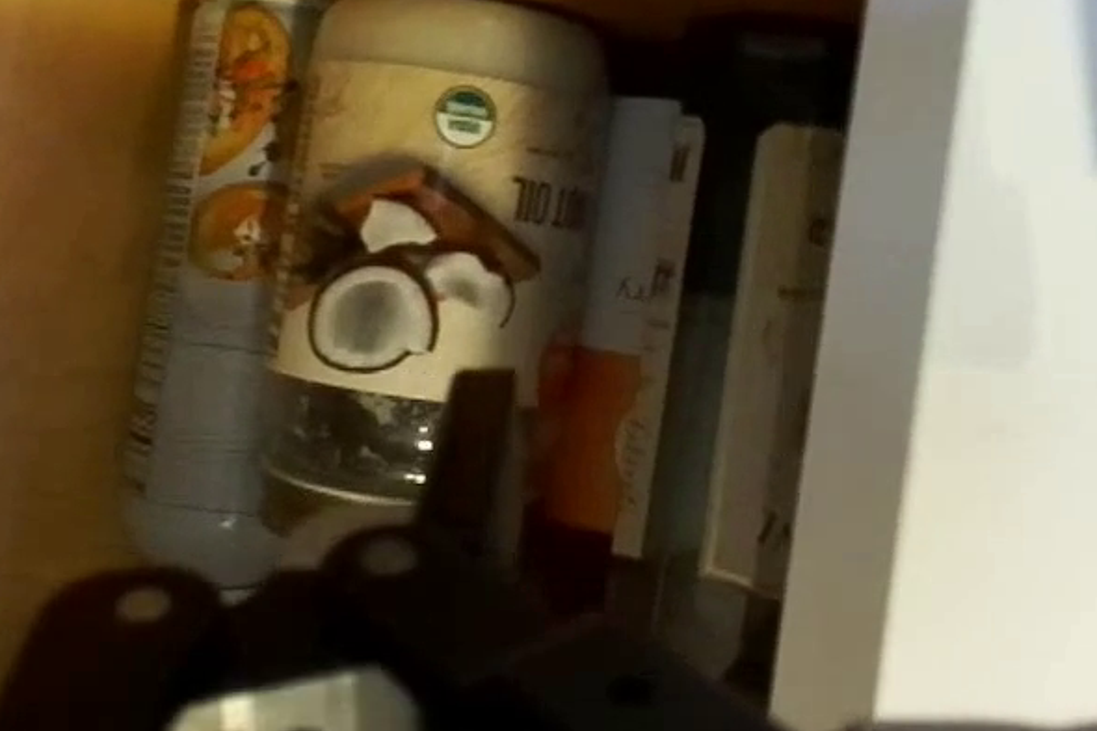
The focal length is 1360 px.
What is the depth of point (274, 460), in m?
0.32
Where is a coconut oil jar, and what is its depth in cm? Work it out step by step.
Location: (450, 112)
Endpoints: (283, 249), (583, 287)
Size in the image = sqrt((583 - 283)^2 + (287 - 249)^2) = 302 px
Physical size: about 7.2 cm
Depth = focal length * physical size / size in the image = 1360 * 7.2 / 302 = 32.4 cm
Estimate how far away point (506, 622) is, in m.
0.10
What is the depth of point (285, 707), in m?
0.11
